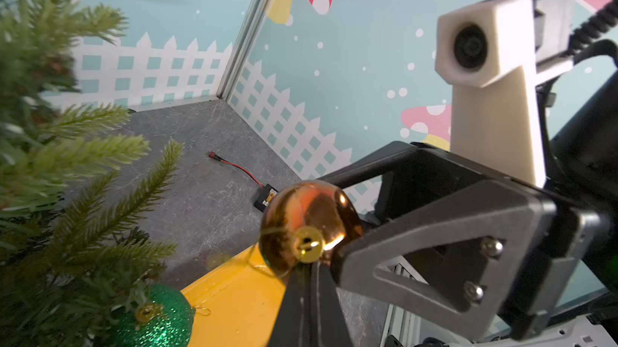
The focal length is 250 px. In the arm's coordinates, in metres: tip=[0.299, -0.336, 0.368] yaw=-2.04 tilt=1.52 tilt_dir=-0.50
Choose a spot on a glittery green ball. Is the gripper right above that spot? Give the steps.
Glittery green ball: pixel (155, 341)
Spot straight below the gripper: (307, 302)
Error right in the image: about -0.041 m
Error up in the image: about 0.024 m (as if seen from straight overhead; perspective puts the point's pixel below the landing spot)
Image right, in the arm's axes = (cos(yaw), sin(yaw)) = (cos(-2.04), sin(-2.04)) = (-0.452, -0.892)
Image up, in the arm's axes = (-sin(yaw), cos(yaw)) = (0.892, -0.452)
Move = error right * image right + error up * image up = -0.041 * (-0.452, -0.892) + 0.024 * (0.892, -0.452) = (0.040, 0.026) m
Goal = tip + move = (0.299, -0.336) + (0.040, 0.026) = (0.339, -0.310) m
Length of the move = sqrt(0.040^2 + 0.026^2) = 0.048 m
Lined up (within 0.02 m)? 0.048 >= 0.02, so no
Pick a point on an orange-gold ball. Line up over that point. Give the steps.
Orange-gold ball: pixel (310, 220)
Spot straight below the gripper: (307, 302)
Error right in the image: about -0.010 m
Error up in the image: about 0.020 m
Image right, in the arm's axes = (cos(yaw), sin(yaw)) = (cos(-2.04), sin(-2.04)) = (-0.452, -0.892)
Image up, in the arm's axes = (-sin(yaw), cos(yaw)) = (0.892, -0.452)
Move = error right * image right + error up * image up = -0.010 * (-0.452, -0.892) + 0.020 * (0.892, -0.452) = (0.022, 0.000) m
Goal = tip + move = (0.299, -0.336) + (0.022, 0.000) = (0.321, -0.336) m
Length of the move = sqrt(0.022^2 + 0.000^2) = 0.022 m
Lined up before the move (within 0.02 m)? 0.022 >= 0.02, so no
